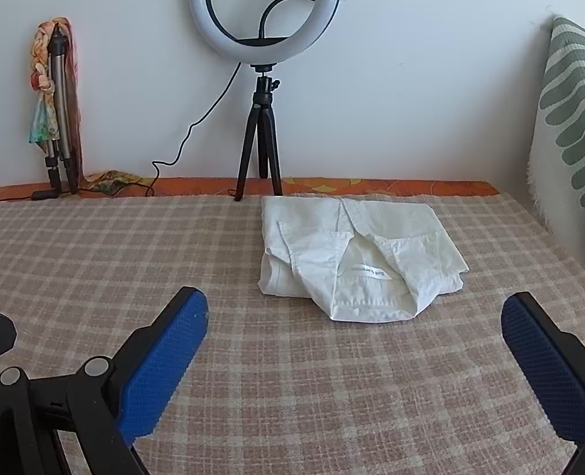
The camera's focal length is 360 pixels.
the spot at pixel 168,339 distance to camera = 9.0 cm.
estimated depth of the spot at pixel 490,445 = 24.5 cm.
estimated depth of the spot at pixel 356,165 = 68.3 cm.
